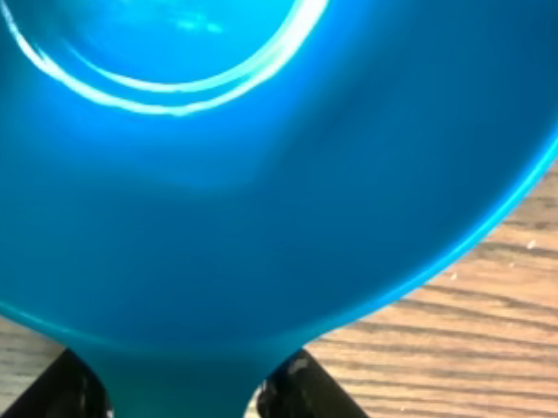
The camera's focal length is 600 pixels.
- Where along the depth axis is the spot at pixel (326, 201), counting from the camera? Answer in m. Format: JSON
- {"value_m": 0.095}
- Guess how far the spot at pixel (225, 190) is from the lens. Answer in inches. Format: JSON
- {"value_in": 4.0}
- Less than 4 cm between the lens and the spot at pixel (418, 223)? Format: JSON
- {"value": false}
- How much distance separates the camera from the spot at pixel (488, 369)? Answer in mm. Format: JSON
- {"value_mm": 161}
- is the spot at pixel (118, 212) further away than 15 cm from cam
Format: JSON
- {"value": false}
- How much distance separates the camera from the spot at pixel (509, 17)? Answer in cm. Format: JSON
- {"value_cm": 8.7}
